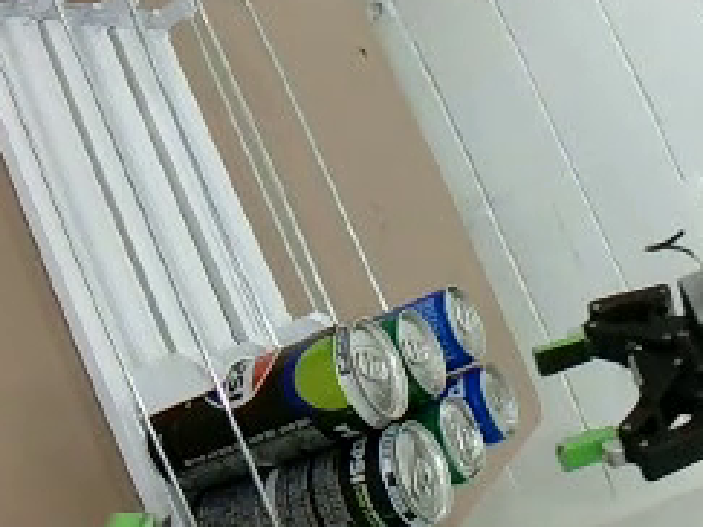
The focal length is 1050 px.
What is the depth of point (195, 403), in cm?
54.0
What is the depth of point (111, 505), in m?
0.53
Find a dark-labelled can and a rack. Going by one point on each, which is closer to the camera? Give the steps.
Dark-labelled can: pixel (331, 389), depth ≈ 49.2 cm
Rack: pixel (99, 73), depth ≈ 67.2 cm
Compare the depths: 49.2 < 67.2
Closer to the camera: dark-labelled can
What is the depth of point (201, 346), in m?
0.62
